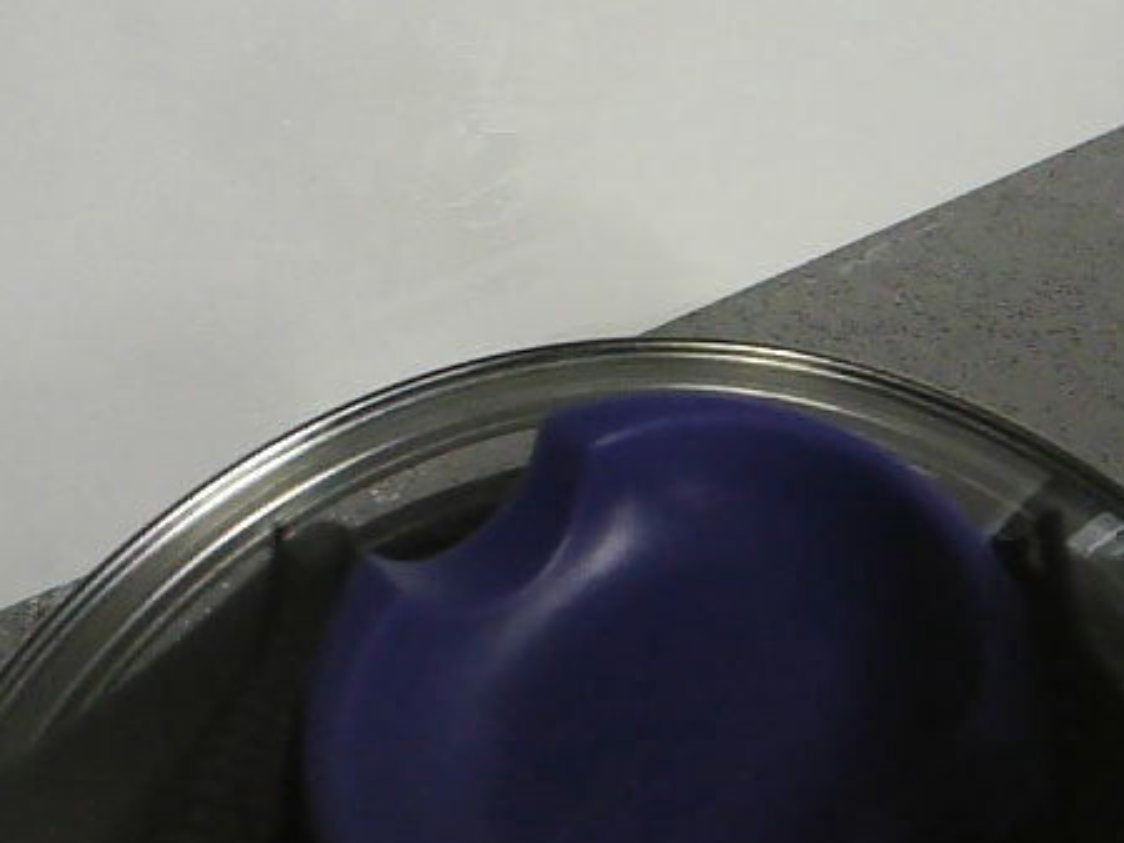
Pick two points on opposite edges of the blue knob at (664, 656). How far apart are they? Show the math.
Actual size ≈ 5.3 cm
Endpoints: (321, 656), (1027, 656)
Apparent size = 1027 − 321 = 706 px
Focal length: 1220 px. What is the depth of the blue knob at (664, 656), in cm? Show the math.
Distance from the camera = focal length × actual size ÷ apparent size = 1220 × 5.3 ÷ 706 = 9.2 cm
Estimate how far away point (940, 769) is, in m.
0.09
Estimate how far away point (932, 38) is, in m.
0.49
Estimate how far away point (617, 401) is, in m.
0.11
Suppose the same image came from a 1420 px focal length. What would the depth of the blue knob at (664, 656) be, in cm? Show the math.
Distance from the camera = focal length × actual size ÷ apparent size = 1420 × 5.3 ÷ 706 = 10.7 cm
